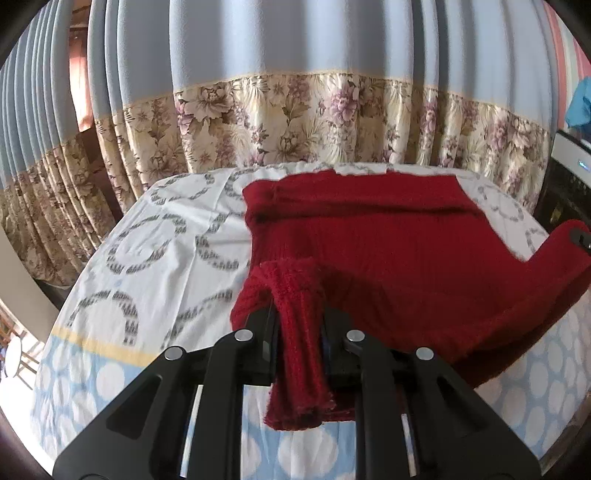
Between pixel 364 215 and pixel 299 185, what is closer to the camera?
pixel 364 215

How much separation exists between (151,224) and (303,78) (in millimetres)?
580

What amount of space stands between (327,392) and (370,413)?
0.072 feet

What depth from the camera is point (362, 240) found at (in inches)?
11.74

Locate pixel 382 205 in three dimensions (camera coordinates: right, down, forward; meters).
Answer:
(0.137, -0.049, 0.339)

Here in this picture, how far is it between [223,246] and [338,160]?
47.8 cm

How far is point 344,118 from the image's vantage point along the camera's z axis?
57.4 cm

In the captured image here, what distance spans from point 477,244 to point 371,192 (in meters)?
0.199

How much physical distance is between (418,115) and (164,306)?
0.814 meters

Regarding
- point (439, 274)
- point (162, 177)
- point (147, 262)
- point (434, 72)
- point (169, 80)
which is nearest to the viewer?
point (439, 274)

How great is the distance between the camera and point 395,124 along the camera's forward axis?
59.0cm

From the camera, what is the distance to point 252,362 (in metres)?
0.069

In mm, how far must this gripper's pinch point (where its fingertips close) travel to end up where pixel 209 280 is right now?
175

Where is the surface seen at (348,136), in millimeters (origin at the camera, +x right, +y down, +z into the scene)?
(155, -291, 610)

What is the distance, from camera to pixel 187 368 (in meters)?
0.063

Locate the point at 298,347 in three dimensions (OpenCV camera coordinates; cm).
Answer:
(0.1, 4.3, 8.1)

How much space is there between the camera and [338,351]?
0.241 feet

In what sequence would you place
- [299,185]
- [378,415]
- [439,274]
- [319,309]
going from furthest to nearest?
[299,185]
[439,274]
[319,309]
[378,415]

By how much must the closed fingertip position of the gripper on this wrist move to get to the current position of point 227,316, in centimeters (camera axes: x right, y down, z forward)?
(-7.3, 5.1, 9.5)

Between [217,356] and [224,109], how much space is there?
2.504 feet

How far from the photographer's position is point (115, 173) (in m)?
0.627

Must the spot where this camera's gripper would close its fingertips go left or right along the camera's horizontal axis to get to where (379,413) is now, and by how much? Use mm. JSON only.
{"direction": "right", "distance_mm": 22}

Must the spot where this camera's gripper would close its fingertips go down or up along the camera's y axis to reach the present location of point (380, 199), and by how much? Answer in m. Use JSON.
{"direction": "up", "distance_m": 0.095}

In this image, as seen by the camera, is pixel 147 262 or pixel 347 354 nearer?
pixel 347 354

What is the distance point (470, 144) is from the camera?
0.617 metres

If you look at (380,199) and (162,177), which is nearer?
(380,199)

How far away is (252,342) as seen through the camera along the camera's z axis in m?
0.075
